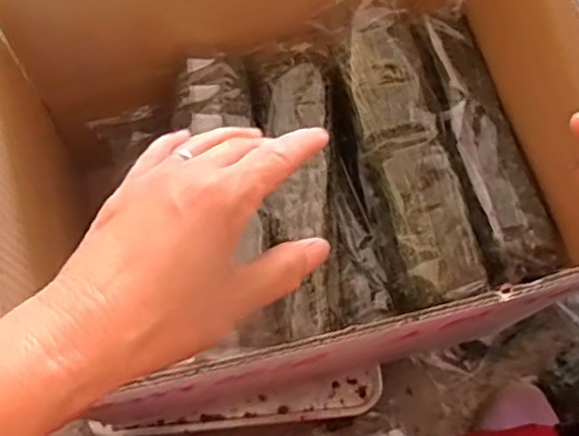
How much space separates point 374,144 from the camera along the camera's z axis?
1.757ft

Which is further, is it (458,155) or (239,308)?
(458,155)

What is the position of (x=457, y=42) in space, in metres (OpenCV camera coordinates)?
(0.153, -0.160, 0.584)

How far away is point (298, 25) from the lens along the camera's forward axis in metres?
0.584

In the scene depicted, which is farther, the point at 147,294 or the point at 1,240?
the point at 1,240

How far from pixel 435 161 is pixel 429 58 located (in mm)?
119

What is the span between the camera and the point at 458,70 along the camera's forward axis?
22.41 inches

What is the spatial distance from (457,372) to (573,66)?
1.337 feet

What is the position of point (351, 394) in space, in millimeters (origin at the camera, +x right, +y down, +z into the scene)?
(62, 178, 658)

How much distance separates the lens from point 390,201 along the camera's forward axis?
0.529m

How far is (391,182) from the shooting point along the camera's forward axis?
529 mm

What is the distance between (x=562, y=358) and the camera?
754 mm

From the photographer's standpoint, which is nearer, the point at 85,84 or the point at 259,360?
the point at 259,360

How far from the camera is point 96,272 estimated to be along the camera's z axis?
0.238m

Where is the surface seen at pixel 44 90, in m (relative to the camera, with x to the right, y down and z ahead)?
(-0.226, -0.117, 0.569)

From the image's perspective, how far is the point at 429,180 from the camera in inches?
20.35

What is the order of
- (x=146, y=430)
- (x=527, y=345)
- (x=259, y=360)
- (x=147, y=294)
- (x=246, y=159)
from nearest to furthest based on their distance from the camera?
(x=147, y=294) → (x=246, y=159) → (x=259, y=360) → (x=146, y=430) → (x=527, y=345)

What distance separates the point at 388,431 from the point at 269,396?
0.152 metres

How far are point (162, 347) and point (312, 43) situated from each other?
419 mm

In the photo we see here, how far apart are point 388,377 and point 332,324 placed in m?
0.283

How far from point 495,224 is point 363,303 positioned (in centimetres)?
12.4

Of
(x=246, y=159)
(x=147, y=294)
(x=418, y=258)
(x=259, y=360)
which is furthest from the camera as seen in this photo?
(x=418, y=258)

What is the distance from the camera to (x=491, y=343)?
0.761 metres
